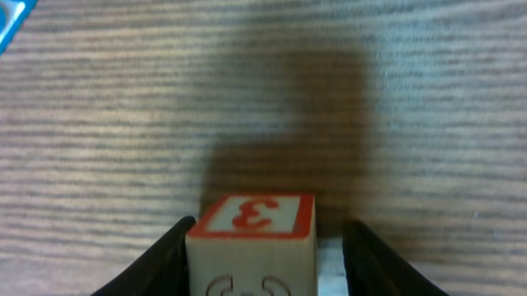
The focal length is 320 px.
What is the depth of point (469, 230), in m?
0.096
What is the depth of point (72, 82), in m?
0.108
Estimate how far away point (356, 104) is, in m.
0.096
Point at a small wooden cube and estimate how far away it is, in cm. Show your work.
Location: (250, 239)
Endpoints: (186, 245), (314, 245)
Size in the image = 314 - 186 = 128 px
Physical size ≈ 3.0 cm
Depth = focal length · physical size / size in the image = 320 · 3.0 / 128 = 7.5 cm
